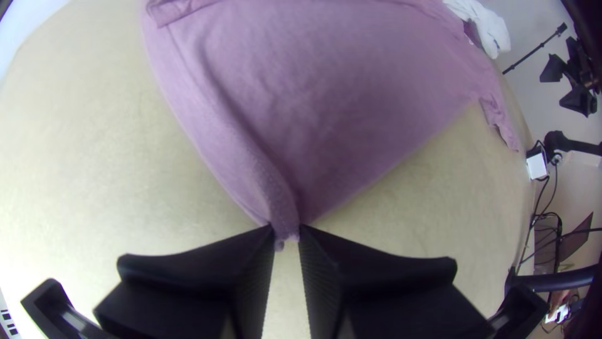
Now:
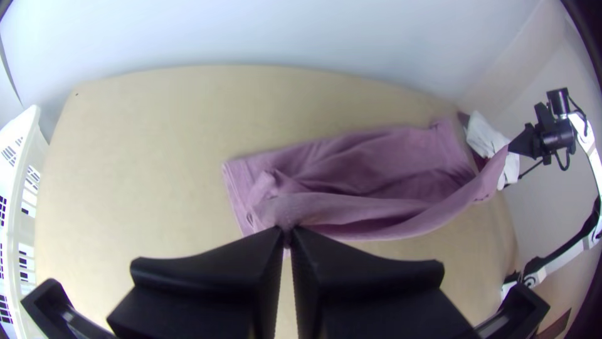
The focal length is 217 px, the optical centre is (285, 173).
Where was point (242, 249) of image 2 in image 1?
on the gripper
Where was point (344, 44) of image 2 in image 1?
out of view
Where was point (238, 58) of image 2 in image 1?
out of view
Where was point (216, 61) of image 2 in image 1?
out of view
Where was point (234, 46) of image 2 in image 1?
out of view
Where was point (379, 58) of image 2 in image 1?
out of view
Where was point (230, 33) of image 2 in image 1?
out of view
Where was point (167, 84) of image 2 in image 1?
out of view
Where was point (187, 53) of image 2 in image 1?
out of view
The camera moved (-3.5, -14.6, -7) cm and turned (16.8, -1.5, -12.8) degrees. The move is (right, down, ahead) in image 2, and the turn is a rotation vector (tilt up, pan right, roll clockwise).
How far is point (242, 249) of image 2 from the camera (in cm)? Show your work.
Same point in image 1: it moves with the camera, so can't triangulate
Estimated depth ~ 6.2 cm
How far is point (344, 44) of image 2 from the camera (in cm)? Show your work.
Same point in image 1: out of view, so can't triangulate
Estimated depth ~ 46.6 cm
